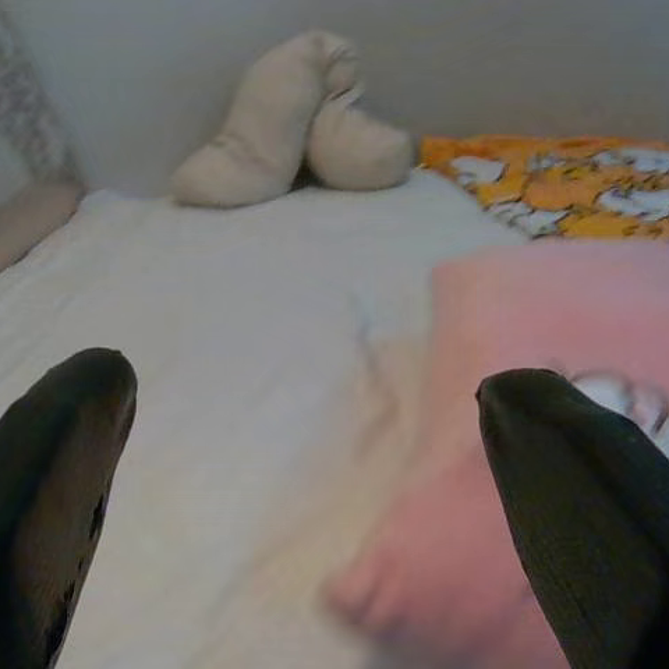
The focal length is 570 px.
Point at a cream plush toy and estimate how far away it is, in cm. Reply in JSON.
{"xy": [291, 112], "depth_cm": 104.5}
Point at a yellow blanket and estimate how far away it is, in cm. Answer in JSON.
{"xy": [583, 187], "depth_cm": 91.8}
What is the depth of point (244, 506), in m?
0.379
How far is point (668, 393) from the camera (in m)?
0.229
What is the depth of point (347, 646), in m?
0.286
